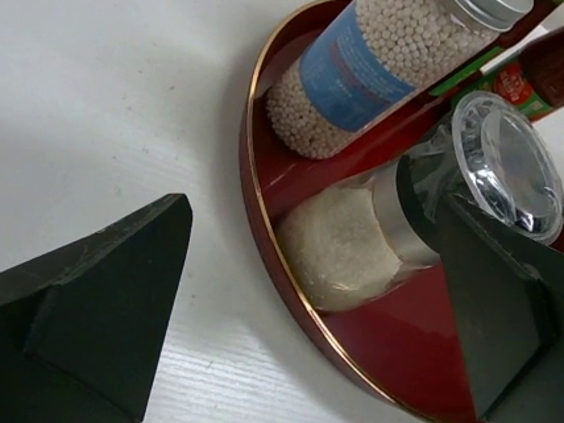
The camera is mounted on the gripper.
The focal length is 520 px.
does the tool need to go right to center on the tray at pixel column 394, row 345
a) No
b) Yes
b) Yes
If we only count the gripper's forward direction, how far is the tray from the fingertips?
a) 31 mm
b) 16 mm
b) 16 mm
